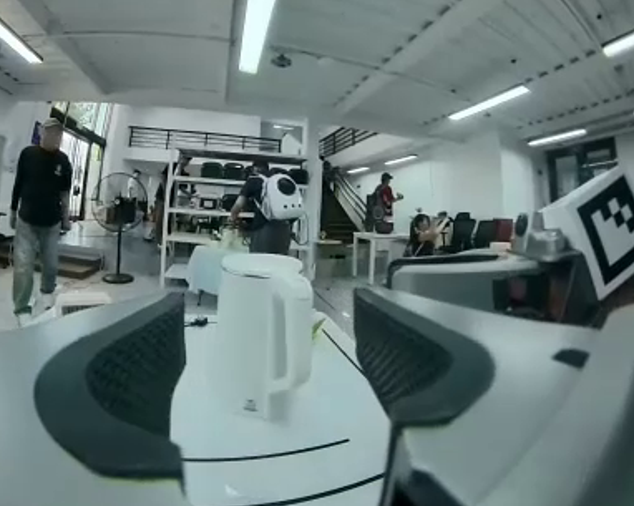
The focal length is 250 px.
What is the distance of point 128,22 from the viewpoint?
4.132 ft

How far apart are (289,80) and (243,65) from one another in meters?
1.10

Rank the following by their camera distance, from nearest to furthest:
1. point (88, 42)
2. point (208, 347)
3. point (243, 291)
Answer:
1. point (243, 291)
2. point (208, 347)
3. point (88, 42)

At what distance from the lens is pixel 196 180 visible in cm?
273.8

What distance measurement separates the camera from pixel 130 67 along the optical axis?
78.63 inches

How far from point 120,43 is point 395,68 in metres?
3.17

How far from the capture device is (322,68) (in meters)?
2.49

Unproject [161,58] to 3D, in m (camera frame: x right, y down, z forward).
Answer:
(-1.798, -2.189, 1.961)

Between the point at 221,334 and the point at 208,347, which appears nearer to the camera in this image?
the point at 221,334

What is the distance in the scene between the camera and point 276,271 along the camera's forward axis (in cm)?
34.8

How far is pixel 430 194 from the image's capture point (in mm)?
5012

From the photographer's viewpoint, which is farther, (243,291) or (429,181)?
(429,181)

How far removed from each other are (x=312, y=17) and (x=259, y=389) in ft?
8.39

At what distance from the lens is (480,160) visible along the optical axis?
4.24 meters

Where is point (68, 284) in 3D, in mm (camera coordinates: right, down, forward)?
(-2773, 585, 2148)

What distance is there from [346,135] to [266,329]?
5.39m

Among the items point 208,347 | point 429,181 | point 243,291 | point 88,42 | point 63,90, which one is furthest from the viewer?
point 429,181

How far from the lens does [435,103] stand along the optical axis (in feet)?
10.99

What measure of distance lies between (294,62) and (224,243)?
224.9cm

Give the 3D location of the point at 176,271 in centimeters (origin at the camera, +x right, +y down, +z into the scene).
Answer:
(-179.4, 31.8, 302.5)

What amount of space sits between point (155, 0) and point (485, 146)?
5462 mm

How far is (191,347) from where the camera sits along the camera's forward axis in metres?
0.54

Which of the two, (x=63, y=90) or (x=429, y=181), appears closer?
(x=63, y=90)
